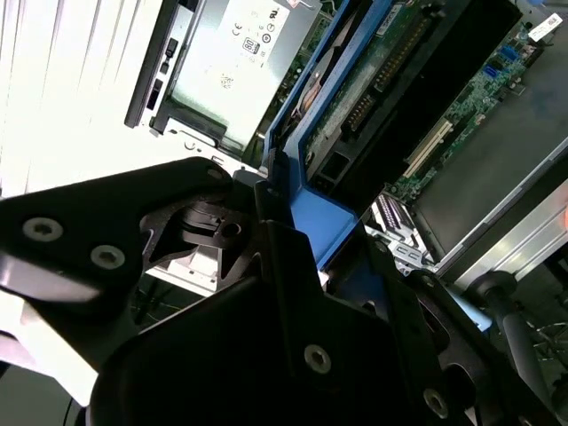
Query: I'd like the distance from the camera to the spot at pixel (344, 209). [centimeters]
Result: 12.7 cm
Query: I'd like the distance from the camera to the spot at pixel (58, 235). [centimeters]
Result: 6.7 cm
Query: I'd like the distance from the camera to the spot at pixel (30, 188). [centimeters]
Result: 53.1 cm
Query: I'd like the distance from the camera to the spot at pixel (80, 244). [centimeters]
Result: 6.8 cm
